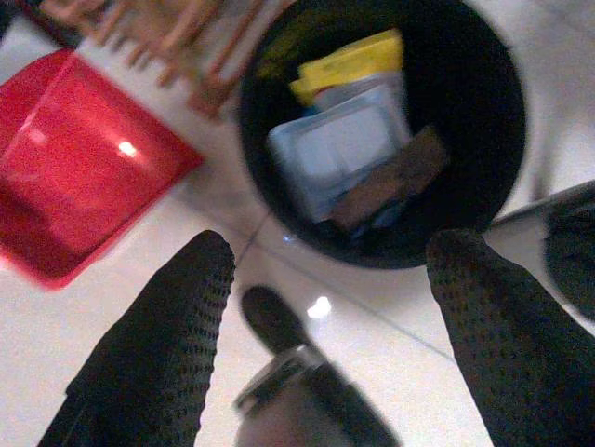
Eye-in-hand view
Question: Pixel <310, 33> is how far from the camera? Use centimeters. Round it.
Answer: 39 cm

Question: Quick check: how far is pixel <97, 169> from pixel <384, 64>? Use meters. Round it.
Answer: 0.42 m

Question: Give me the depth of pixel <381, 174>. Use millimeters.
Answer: 437 mm

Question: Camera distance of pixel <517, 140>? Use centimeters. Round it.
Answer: 34 cm

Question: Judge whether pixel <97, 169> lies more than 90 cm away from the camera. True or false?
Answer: False

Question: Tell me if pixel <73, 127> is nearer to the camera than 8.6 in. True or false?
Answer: False

